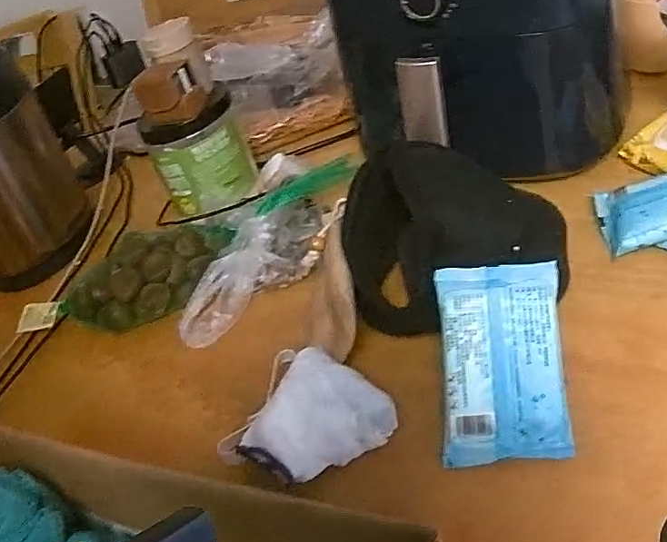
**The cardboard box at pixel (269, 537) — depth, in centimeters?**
22.7cm.

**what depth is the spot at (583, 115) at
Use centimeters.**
52.7cm.

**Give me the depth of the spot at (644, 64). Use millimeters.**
667mm.

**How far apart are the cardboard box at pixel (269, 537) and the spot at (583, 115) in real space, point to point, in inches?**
17.2in.

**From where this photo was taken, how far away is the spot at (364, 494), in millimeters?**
390mm.

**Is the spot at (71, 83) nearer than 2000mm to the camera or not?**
Yes.

